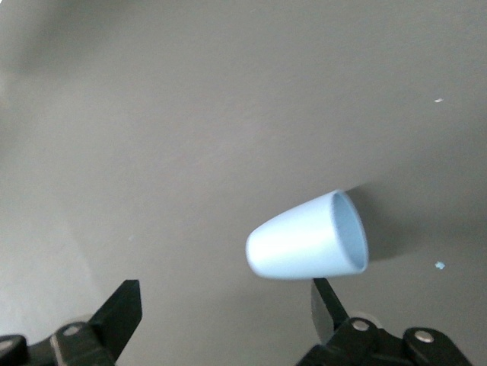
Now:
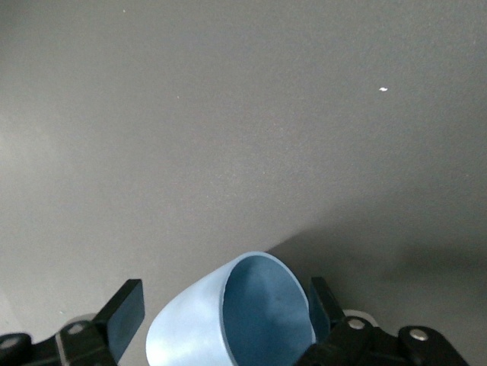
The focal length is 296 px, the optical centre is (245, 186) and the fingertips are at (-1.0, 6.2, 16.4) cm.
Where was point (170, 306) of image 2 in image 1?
[272, 222]
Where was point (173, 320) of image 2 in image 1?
[281, 227]
